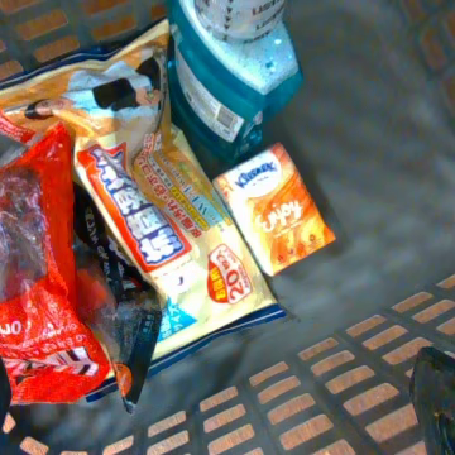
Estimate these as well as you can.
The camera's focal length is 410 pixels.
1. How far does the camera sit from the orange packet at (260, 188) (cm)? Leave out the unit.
25.9
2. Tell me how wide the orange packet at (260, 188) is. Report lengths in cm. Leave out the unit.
5.1
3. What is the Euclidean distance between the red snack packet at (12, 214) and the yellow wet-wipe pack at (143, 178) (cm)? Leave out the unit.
7.5
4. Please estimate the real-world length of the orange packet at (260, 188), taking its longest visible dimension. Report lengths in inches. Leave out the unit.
2.8
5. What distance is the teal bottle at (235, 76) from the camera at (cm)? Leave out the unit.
16.4
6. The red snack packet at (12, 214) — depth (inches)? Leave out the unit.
8.3
